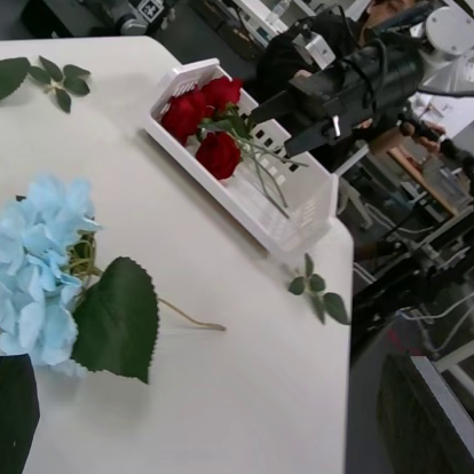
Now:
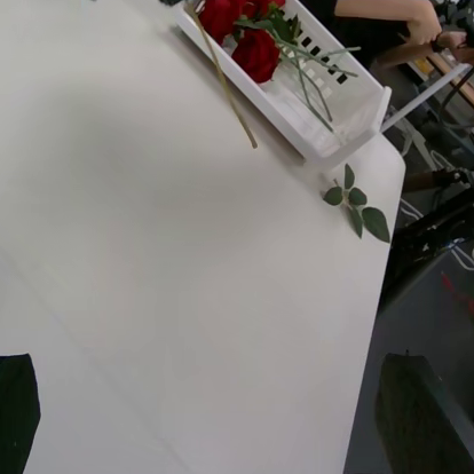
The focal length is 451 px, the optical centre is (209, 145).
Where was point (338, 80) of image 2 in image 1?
[290, 168]
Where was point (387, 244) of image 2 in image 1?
[347, 326]
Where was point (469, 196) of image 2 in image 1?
[410, 264]
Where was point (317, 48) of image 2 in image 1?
[270, 140]
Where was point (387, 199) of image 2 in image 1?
[343, 281]
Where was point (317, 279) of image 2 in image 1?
[292, 377]
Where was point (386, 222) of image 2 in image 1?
[344, 305]
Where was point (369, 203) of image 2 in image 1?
[328, 288]
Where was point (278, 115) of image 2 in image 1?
[243, 212]
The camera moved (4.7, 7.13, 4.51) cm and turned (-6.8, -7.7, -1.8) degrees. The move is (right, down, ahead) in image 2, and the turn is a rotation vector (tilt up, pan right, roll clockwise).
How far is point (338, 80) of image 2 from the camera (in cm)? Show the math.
Match in image 1: (290, 168)
Lens distortion: small
Corrected for the turn = (290, 168) rotated by (6.8, 7.7, 1.8) degrees = (355, 118)
Parallax in y = 118 - 80 = 38 px
Pixels from centre = 118 - 145 = -27 px
Depth = (focal length × move down - pixels from centre × move ahead) / parallax = (451 × 7.13 - (-27) × 4.51) / 38 = (3215.63 - (-121.77)) / 38 = 3337.4 / 38 = 87.8 cm
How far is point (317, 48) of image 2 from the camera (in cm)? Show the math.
Match in image 1: (270, 140)
Lens distortion: small
Corrected for the turn = (270, 140) rotated by (6.8, 7.7, 1.8) degrees = (335, 88)
Parallax in y = 88 - 48 = 40 px
Pixels from centre = 88 - 145 = -57 px
Depth = (focal length × move down - pixels from centre × move ahead) / parallax = (451 × 7.13 - (-57) × 4.51) / 40 = (3215.63 - (-257.07)) / 40 = 3472.7 / 40 = 86.8 cm
